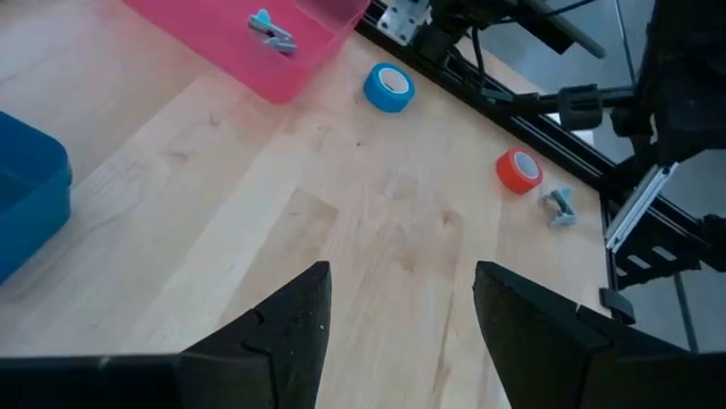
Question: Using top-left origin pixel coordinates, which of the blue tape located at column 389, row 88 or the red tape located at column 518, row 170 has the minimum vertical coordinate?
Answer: the blue tape

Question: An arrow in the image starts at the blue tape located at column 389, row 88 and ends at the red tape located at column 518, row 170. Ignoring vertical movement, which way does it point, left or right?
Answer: right

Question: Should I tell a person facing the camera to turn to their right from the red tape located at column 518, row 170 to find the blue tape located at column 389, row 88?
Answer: yes

